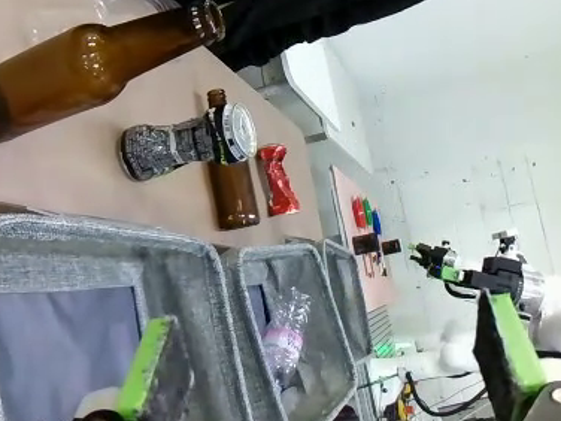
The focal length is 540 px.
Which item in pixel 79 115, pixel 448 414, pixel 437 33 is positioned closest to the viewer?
pixel 79 115

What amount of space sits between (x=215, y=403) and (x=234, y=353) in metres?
0.053

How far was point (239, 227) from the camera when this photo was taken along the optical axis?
721mm

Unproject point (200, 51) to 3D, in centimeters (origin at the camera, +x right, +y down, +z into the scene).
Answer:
(-12.2, -23.7, 78.4)

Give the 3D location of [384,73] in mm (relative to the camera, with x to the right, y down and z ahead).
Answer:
(697, -919, 3522)

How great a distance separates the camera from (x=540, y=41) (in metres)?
3.158

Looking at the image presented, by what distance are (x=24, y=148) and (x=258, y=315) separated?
0.449m

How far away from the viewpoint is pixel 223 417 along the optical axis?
1.568 ft

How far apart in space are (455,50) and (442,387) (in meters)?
2.104

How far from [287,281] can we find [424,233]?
304.6 cm

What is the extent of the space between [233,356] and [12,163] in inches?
10.08

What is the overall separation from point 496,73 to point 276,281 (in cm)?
335.5

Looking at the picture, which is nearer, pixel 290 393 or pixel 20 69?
pixel 20 69

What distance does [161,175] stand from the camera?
0.544 meters

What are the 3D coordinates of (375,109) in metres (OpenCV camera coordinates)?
(0.694, -0.737, 3.879)

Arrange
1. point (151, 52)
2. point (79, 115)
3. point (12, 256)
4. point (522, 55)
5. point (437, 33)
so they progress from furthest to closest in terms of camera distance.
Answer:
1. point (522, 55)
2. point (437, 33)
3. point (79, 115)
4. point (12, 256)
5. point (151, 52)

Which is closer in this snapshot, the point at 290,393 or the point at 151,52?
the point at 151,52

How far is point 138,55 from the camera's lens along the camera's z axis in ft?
1.019

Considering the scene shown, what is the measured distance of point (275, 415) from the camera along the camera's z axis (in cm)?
50.8

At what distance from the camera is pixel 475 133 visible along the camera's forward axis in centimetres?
360.8

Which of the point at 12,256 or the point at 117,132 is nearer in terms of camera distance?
the point at 12,256

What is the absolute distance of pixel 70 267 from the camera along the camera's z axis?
1.333ft

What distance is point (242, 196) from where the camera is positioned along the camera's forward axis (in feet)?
2.328
